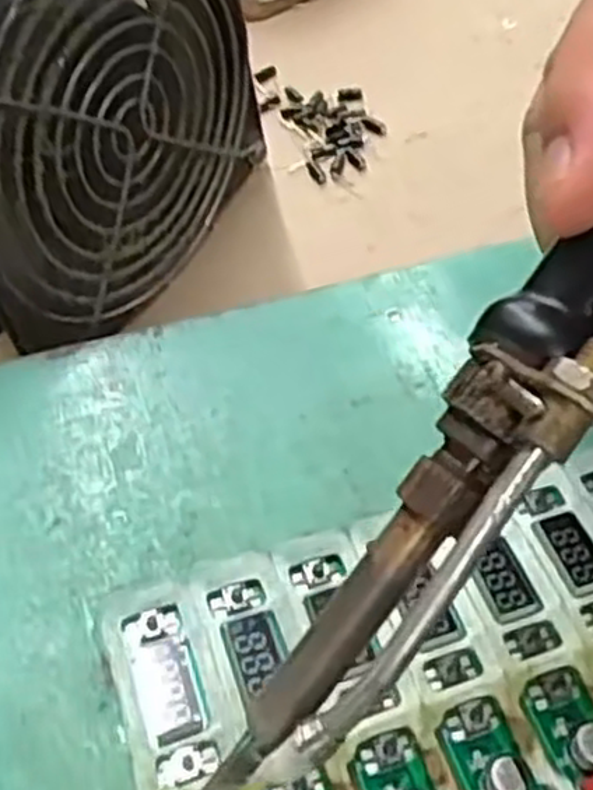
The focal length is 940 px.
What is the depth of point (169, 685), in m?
0.167
